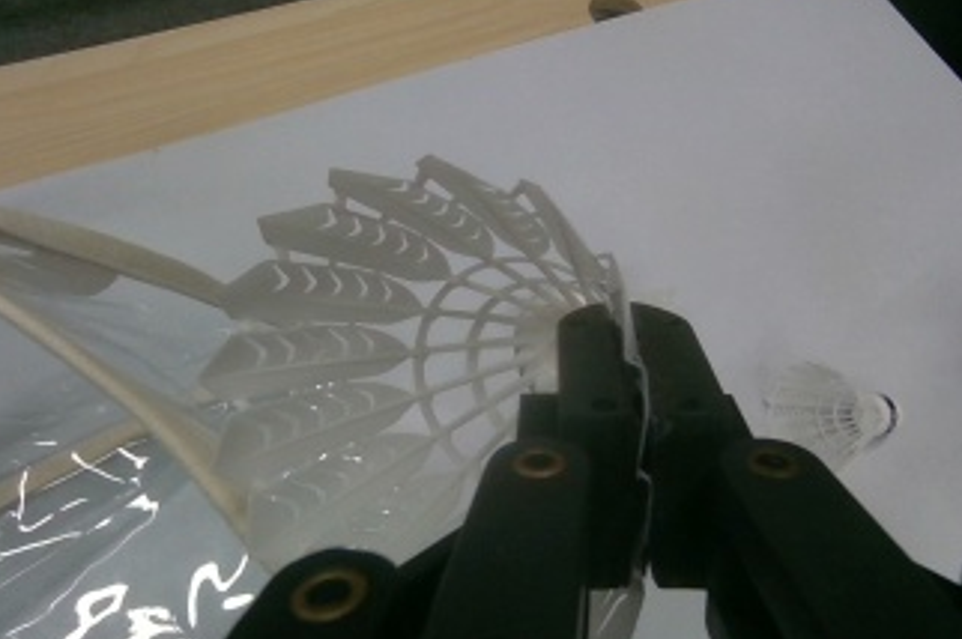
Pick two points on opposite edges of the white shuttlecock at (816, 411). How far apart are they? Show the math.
Real size: about 7.7 cm
Endpoints: (765, 386), (874, 440)
Apparent size = sqrt((874 - 765)^2 + (440 - 386)^2) = 122 px
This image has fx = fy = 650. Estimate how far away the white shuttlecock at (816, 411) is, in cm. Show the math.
Distance = focal length * real size / apparent size = 650 * 7.7 / 122 = 41.0 cm
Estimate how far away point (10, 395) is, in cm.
29.4
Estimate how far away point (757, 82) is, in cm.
50.0
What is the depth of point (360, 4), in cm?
46.0
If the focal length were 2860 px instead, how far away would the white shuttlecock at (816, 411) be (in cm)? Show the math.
Distance = focal length * real size / apparent size = 2860 * 7.7 / 122 = 180.5 cm
